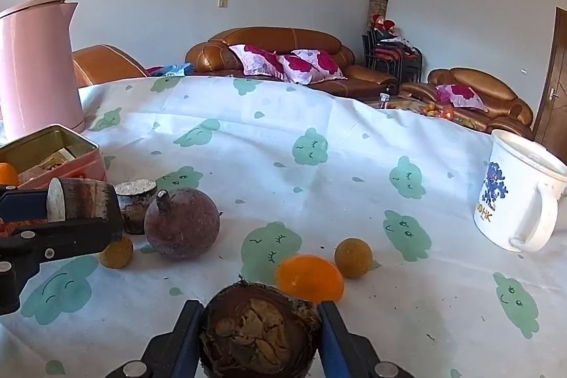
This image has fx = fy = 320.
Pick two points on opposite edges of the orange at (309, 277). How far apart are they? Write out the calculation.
True size: about 4.1 cm
Edge pixels: (277, 267), (343, 288)
Apparent size = sqrt((343 - 277)^2 + (288 - 267)^2) = 69 px
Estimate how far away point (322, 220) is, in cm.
25.9
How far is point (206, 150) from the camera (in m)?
0.36
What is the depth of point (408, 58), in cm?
318.1
